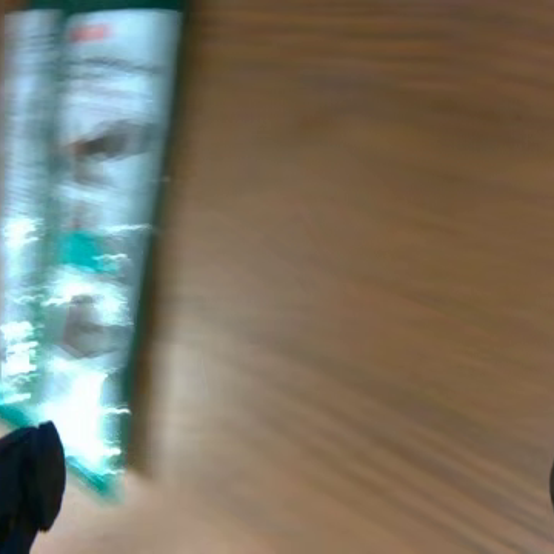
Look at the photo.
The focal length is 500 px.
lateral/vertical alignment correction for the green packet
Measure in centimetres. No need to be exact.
11 centimeters to the left, 7 centimeters up

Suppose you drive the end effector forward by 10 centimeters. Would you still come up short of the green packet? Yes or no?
Yes

